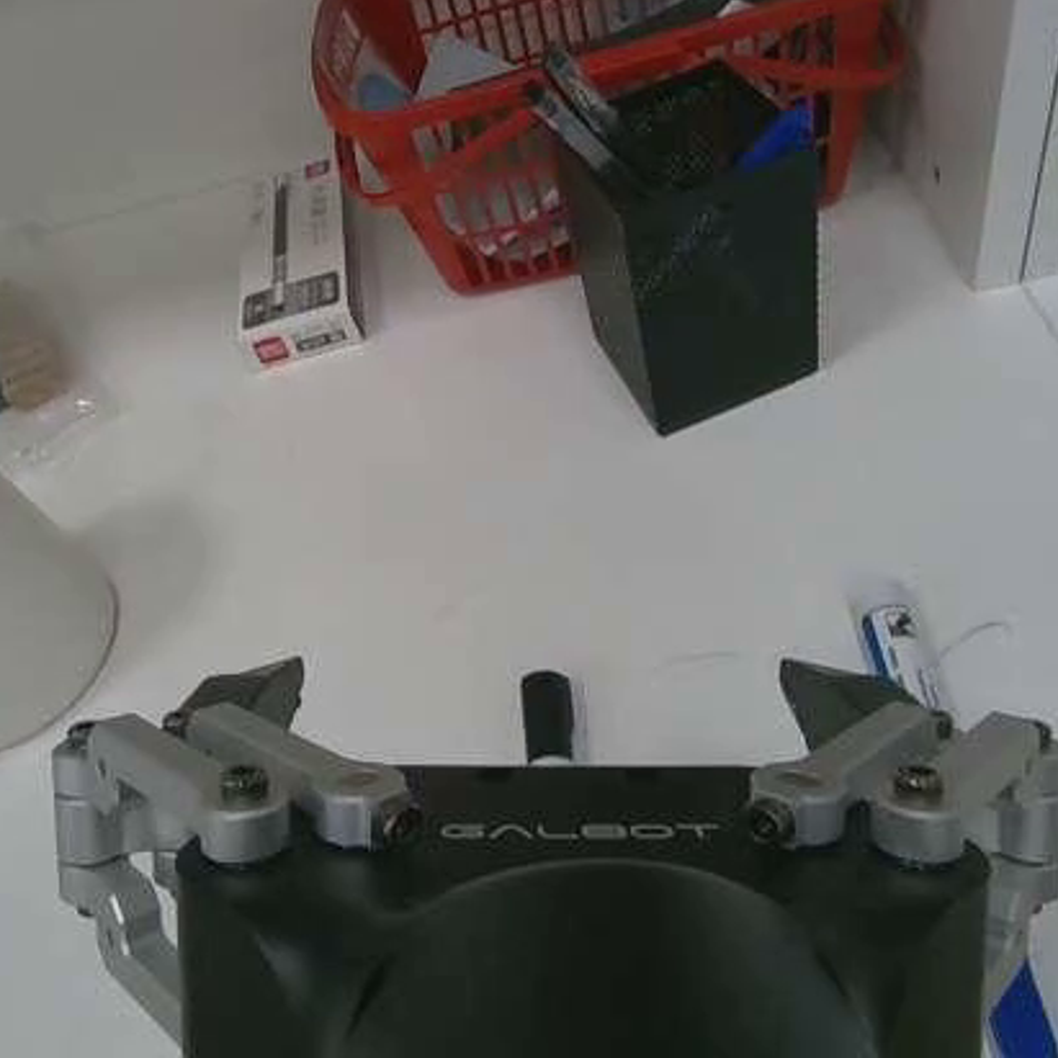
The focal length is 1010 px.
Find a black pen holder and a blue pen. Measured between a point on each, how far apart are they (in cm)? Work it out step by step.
Black pen holder: at (696, 258), depth: about 35.0 cm
Blue pen: at (894, 642), depth: about 30.8 cm
Gap in the image plane: about 13.7 cm
Depth gap = 35.0 - 30.8 = 4.2 cm
Total distance = sqrt(gap in the image plane^2 + depth gap^2) = sqrt(13.7^2 + 4.2^2) = 14.3 cm
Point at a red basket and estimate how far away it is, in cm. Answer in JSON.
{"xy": [585, 6], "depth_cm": 53.7}
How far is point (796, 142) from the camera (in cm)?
33.0
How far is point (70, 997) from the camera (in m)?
0.31
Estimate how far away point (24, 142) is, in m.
0.59
